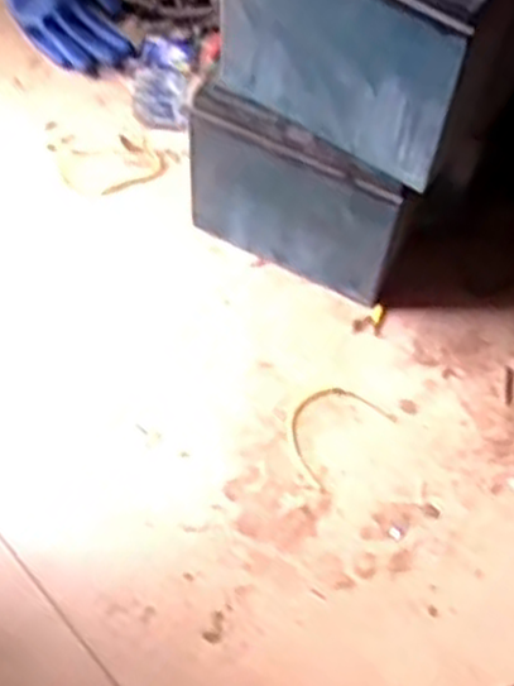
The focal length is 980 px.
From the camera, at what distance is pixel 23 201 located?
0.884 meters

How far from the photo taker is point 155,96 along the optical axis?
0.935 m

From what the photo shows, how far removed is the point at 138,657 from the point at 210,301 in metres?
0.290

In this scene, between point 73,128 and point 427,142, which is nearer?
point 427,142

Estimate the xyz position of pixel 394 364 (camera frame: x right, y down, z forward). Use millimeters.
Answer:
(114, 18, 812)

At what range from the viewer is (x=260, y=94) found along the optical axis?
2.339 feet

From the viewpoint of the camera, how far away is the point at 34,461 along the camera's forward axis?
77.0 centimetres

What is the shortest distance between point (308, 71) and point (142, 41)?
361 millimetres

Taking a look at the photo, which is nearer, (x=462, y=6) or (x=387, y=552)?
(x=462, y=6)

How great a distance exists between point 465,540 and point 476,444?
80mm

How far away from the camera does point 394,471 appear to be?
2.544 feet

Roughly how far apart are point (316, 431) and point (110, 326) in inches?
7.57

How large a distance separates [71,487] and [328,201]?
0.292m

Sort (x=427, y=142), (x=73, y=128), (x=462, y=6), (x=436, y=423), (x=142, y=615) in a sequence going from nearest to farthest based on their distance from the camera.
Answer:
(x=462, y=6) → (x=427, y=142) → (x=142, y=615) → (x=436, y=423) → (x=73, y=128)

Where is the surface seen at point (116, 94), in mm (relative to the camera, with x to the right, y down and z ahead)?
(-135, -240, 939)

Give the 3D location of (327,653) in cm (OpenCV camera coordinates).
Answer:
(5.1, 22.0, 71.1)

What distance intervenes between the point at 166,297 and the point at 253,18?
26.6 cm

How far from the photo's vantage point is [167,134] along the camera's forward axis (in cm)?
91.1

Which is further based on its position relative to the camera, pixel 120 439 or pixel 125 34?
pixel 125 34

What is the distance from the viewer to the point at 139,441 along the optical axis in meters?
0.777

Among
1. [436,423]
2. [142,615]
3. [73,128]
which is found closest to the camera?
[142,615]

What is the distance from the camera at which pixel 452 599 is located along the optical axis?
2.399 feet

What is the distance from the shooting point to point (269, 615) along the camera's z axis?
2.365 ft
